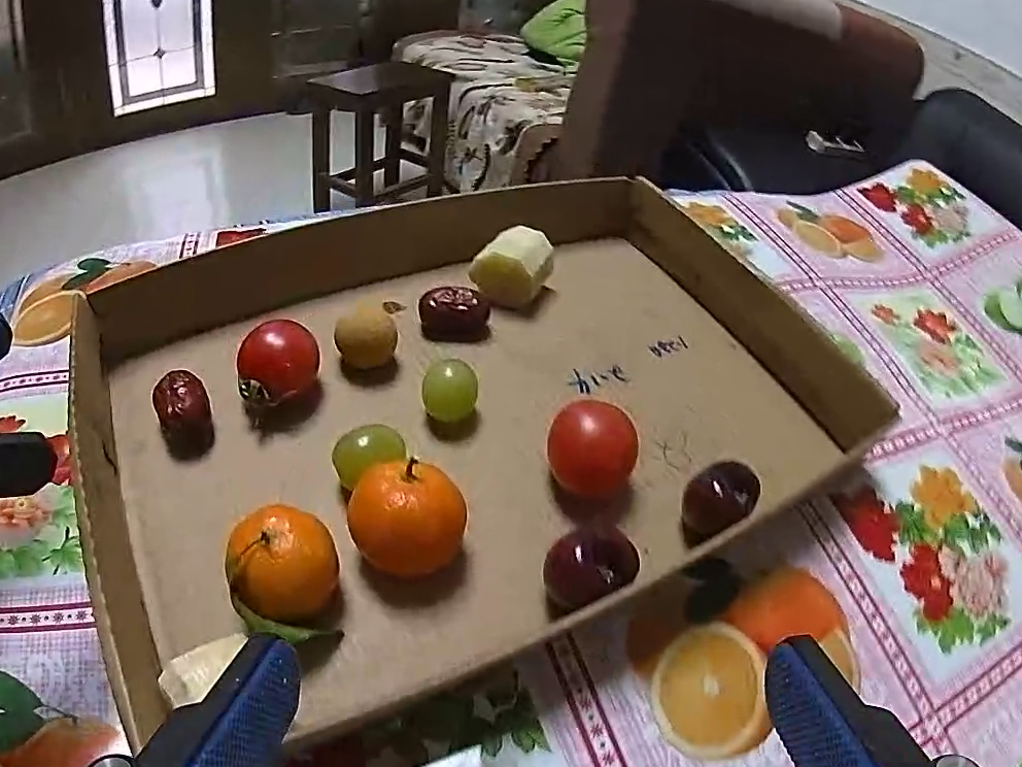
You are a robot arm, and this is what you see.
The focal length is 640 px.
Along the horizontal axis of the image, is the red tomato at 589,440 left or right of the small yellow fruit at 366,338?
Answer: right
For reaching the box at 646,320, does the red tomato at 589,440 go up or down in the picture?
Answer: up
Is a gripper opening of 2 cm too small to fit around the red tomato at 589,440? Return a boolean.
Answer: true
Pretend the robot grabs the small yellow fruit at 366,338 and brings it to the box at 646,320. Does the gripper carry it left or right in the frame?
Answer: right
